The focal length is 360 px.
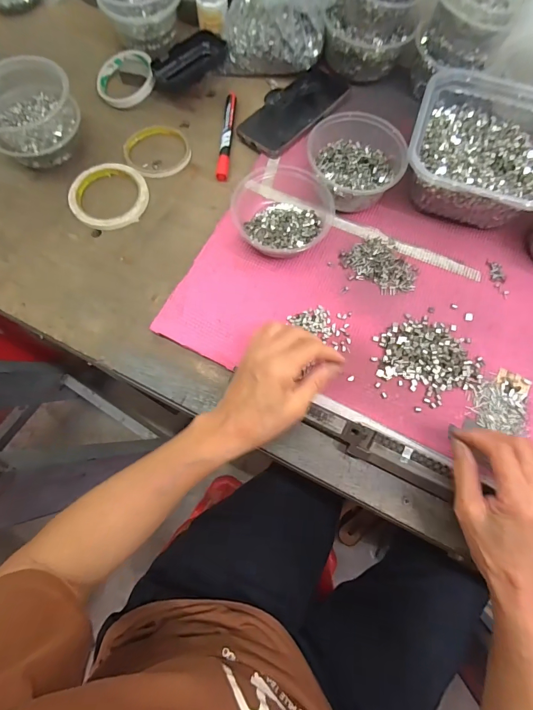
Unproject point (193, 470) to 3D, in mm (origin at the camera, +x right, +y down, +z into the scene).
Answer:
(-62, 99, 309)

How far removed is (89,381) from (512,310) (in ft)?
3.222

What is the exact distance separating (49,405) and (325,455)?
0.956 m

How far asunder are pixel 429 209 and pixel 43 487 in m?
0.643

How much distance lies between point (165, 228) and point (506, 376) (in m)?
0.435

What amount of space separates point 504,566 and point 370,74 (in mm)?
597

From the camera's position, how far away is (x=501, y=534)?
0.280 metres

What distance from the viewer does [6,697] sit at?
0.185 metres

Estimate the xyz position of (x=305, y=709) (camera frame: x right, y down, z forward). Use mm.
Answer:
(38, 345, 352)

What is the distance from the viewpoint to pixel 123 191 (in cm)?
46.6

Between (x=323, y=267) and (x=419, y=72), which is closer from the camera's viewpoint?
(x=323, y=267)

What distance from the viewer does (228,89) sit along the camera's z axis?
529mm

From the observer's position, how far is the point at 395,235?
452 mm

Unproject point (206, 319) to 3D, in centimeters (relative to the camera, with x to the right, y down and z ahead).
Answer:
(-6.8, -4.0, 41.1)

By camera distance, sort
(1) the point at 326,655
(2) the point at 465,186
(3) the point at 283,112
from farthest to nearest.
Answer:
1. (3) the point at 283,112
2. (1) the point at 326,655
3. (2) the point at 465,186

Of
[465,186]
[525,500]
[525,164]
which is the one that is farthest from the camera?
[525,164]

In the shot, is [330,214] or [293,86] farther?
[293,86]

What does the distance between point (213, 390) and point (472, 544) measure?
276 mm

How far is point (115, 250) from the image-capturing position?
44.7 centimetres

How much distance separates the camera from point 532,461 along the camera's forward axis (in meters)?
0.299

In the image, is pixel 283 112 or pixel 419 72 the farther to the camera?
pixel 283 112

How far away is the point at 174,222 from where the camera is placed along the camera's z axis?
462 mm

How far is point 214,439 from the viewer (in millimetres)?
314
